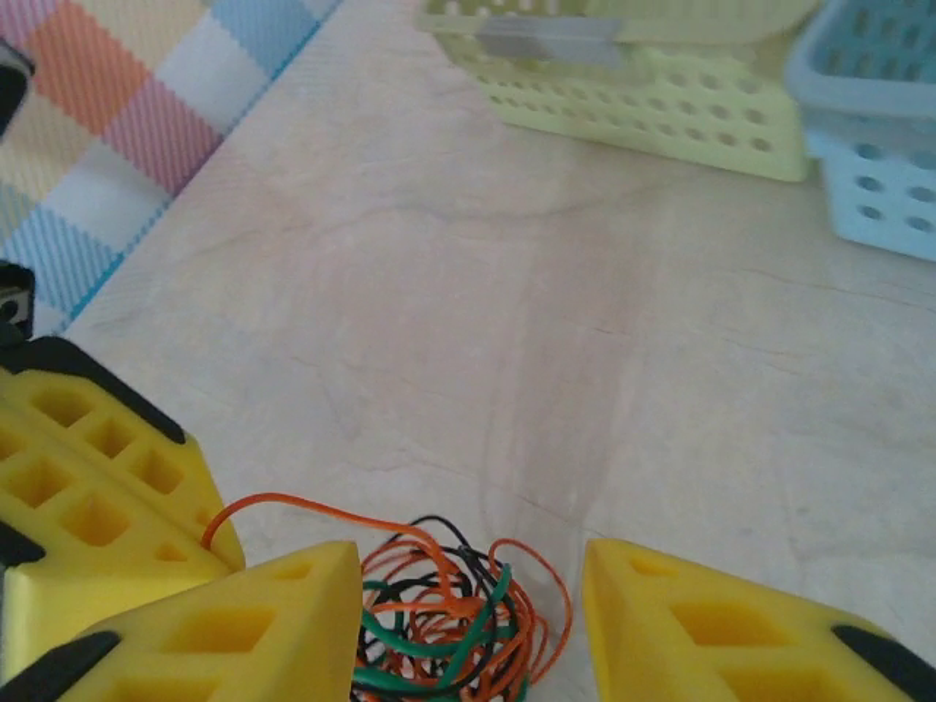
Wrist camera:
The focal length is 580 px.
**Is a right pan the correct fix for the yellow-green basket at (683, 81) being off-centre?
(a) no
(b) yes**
b

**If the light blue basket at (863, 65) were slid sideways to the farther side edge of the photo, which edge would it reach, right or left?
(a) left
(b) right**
a

